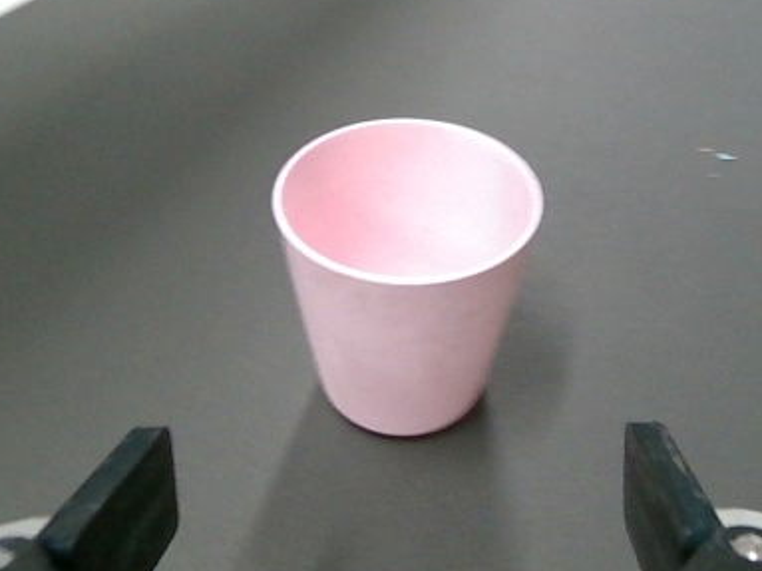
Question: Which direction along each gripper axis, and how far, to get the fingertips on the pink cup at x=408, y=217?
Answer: 0.005 m to the left / 0.043 m up / 0.101 m forward.

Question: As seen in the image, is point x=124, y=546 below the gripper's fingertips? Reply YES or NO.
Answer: YES.

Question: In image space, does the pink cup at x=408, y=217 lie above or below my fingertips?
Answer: Above.

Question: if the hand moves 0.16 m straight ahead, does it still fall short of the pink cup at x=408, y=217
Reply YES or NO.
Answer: NO.

